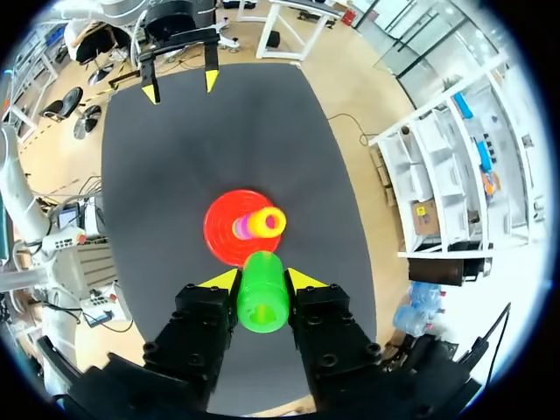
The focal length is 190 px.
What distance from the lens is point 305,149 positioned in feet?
1.57

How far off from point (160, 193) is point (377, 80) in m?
2.79

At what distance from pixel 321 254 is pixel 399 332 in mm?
2026

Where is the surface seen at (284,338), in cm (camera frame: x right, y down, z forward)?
(4.0, 34.5, 38.5)

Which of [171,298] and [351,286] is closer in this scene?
[171,298]

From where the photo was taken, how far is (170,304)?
0.34m

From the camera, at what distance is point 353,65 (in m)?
1.71

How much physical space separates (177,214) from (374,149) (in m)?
1.63

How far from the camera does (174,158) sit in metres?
0.40

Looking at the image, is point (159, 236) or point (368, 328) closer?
point (159, 236)

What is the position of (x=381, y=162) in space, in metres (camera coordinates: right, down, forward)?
(0.968, -0.364, 1.367)

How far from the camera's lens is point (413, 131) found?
97.7 centimetres

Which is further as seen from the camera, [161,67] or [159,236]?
[161,67]

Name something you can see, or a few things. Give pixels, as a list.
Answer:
- green cylinder (262, 303)

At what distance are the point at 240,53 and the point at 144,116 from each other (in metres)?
1.67

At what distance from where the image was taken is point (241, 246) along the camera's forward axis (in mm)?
380

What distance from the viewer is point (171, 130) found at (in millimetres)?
401

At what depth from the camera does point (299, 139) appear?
48.0 cm
